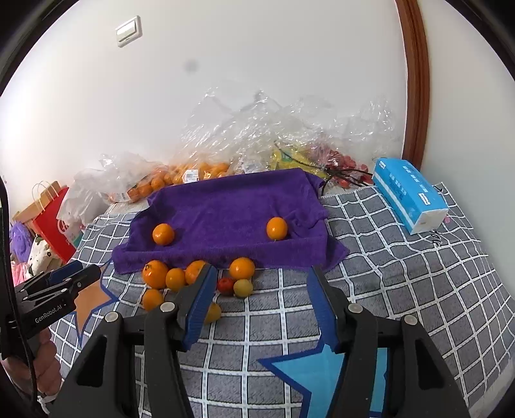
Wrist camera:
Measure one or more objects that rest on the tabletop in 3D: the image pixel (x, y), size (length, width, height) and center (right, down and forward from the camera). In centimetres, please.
- yellow-green fruit: [242, 288]; [2.3, 1.7, 1.5]; [-1.7, 10.1, 23.3] cm

